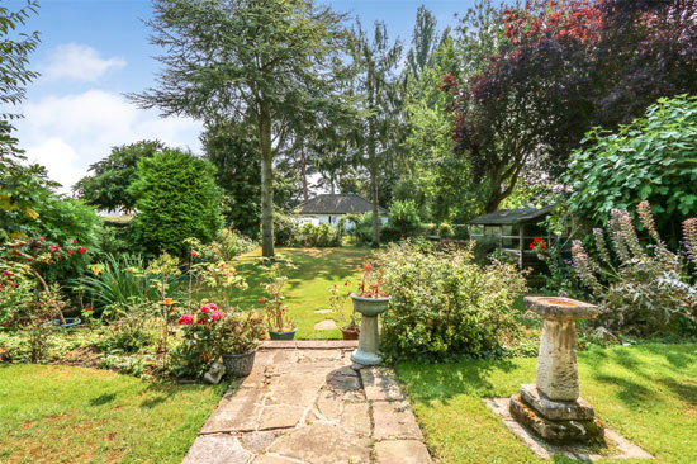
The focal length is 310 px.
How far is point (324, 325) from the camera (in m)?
5.582
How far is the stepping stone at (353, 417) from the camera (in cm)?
267.0
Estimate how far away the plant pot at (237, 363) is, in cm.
342.0
